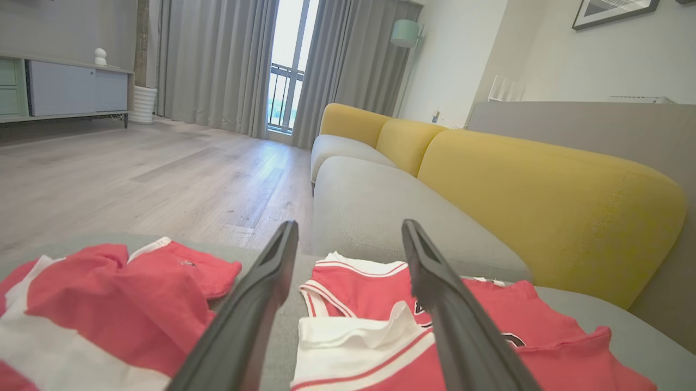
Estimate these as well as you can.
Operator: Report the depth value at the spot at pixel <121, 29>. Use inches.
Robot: 95.2
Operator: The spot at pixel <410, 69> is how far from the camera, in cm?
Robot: 328.4
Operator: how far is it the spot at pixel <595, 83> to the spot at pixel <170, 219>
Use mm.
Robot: 2129
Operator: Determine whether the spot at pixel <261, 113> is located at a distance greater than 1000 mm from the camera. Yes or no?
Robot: Yes
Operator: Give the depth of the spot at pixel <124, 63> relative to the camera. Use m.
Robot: 2.517
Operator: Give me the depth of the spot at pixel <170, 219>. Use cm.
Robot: 113.3
